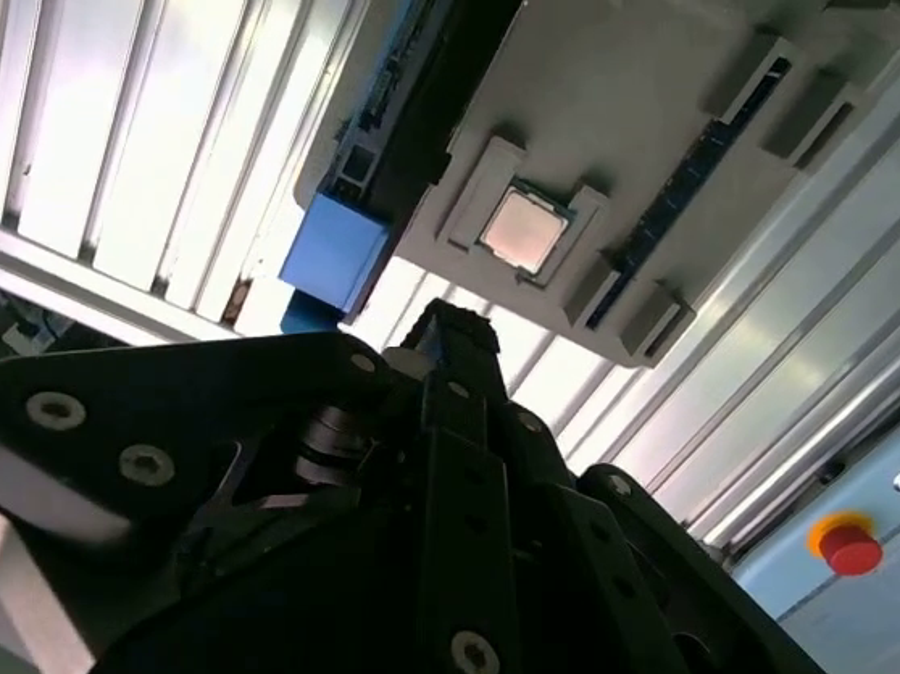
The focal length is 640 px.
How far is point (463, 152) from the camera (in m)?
0.295
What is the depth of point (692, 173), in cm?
28.3
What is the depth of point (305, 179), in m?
0.306
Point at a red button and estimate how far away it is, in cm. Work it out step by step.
Pixel: (852, 553)
Edge pixels: (850, 526), (850, 574)
Size in pixels = 574 − 526 = 48 px
Real size ≈ 2.8 cm
Distance from the camera = focal length × real size ÷ size in pixels = 640 × 2.8 ÷ 48 = 37.3 cm
